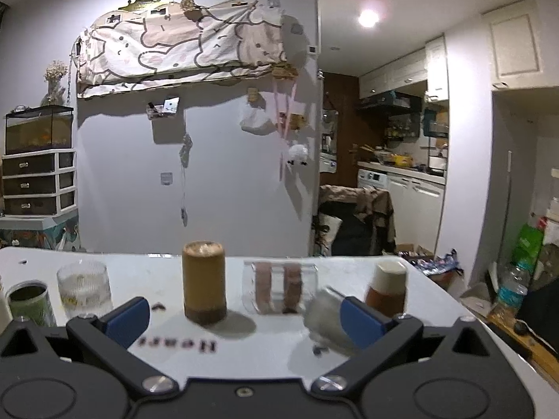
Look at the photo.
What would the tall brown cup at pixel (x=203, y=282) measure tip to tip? 136 mm
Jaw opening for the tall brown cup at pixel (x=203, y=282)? 66 mm
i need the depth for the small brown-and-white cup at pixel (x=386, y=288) 405 mm
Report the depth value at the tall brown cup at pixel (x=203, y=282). 436 mm
